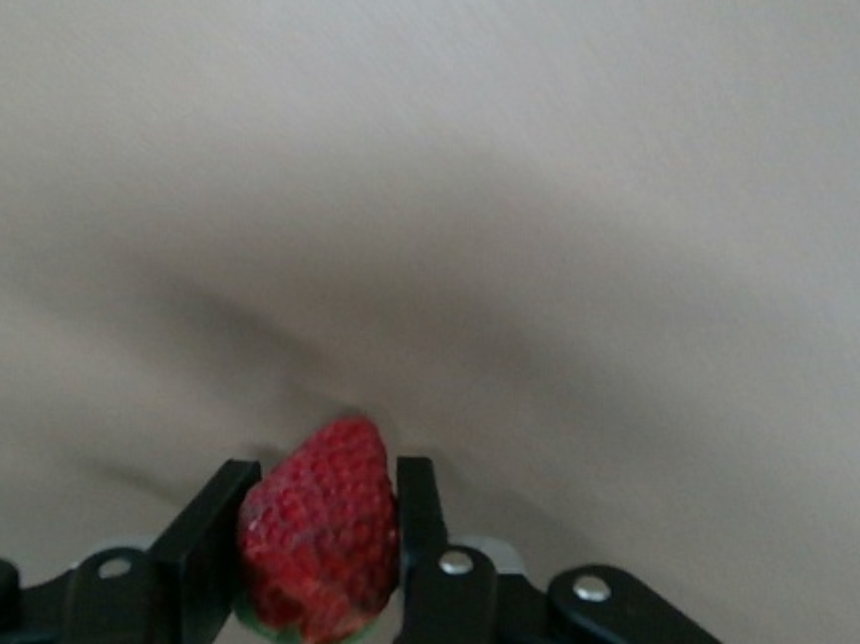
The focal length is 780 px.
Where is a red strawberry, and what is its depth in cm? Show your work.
Pixel: (319, 520)
Edge pixels: (301, 447), (339, 640)
Span in pixels = sqrt((339 - 301)**2 + (640 - 447)**2) = 197 px
Real span ~ 3.3 cm
Depth = focal length * real span / span in pixels = 780 * 3.3 / 197 = 13.1 cm
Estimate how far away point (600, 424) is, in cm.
16.2
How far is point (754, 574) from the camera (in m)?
0.166
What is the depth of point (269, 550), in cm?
13.0
